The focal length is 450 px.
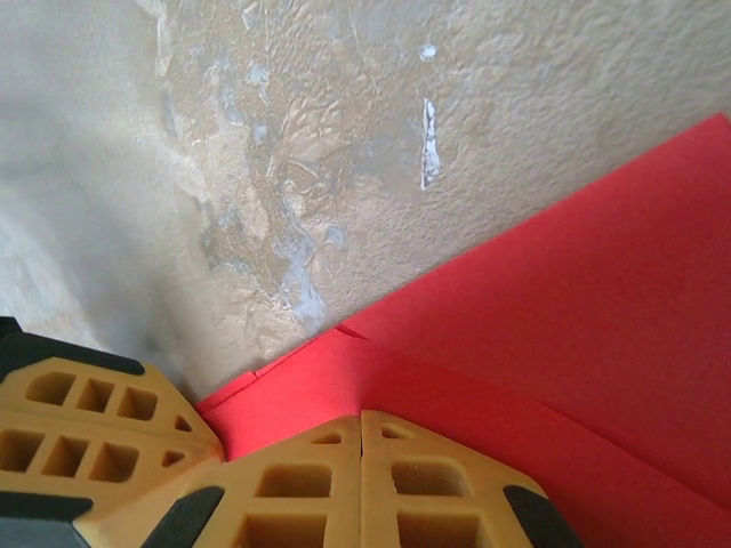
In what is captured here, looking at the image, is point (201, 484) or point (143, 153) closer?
point (201, 484)

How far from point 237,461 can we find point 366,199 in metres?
0.047

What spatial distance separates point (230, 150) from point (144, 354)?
4.21 inches

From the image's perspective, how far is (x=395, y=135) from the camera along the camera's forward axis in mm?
67

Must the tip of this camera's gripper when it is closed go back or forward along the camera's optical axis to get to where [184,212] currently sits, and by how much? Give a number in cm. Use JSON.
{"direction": "forward", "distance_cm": 2.0}

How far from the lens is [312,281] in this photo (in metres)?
0.090

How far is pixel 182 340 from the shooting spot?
14.0 cm

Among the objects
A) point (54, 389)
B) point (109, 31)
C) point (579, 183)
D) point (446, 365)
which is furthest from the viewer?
point (54, 389)

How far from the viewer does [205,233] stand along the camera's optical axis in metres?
0.111

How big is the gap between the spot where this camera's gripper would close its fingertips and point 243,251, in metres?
0.048

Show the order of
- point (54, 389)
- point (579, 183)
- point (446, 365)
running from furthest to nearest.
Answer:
point (54, 389) → point (446, 365) → point (579, 183)

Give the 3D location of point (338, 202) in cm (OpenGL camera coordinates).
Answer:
(-0.4, 1.2, -7.9)

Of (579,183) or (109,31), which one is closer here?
(579,183)

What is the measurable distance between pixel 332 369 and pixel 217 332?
0.045 meters

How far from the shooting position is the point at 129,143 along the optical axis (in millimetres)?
122

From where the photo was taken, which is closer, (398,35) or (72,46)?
(398,35)

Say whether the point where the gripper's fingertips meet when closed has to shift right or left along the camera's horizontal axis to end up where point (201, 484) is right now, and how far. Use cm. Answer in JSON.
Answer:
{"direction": "left", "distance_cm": 2.4}

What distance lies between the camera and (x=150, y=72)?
10.4cm

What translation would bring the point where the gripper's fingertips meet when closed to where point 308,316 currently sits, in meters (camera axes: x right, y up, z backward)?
(-0.012, 0.024, -0.001)

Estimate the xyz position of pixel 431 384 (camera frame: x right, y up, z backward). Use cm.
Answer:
(1.2, -1.9, -7.8)

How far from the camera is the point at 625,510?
61 mm

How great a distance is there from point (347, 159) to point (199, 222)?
2.09 inches

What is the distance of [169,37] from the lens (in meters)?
0.095

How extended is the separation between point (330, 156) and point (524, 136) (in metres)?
0.033

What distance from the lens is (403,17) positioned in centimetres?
6.0

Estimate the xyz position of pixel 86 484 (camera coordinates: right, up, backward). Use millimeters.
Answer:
(-71, -55, -114)
